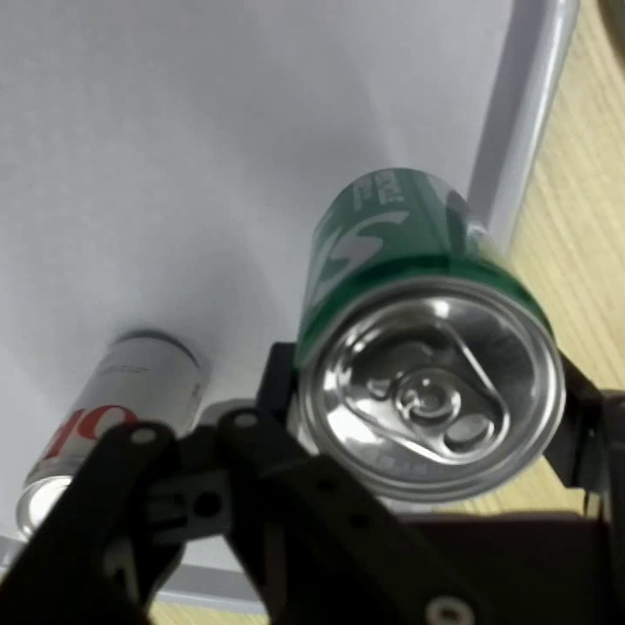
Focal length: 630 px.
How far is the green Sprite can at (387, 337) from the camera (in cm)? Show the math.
True size ≈ 5.3 cm
Edge pixels: (296, 343), (549, 327)
Apparent size = √((549 - 296)² + (343 - 327)²) = 254 px
Distance from the camera = focal length · true size / apparent size = 630 · 5.3 / 254 = 13.1 cm
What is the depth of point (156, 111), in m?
0.274
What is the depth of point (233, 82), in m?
0.265
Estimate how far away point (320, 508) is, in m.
0.086
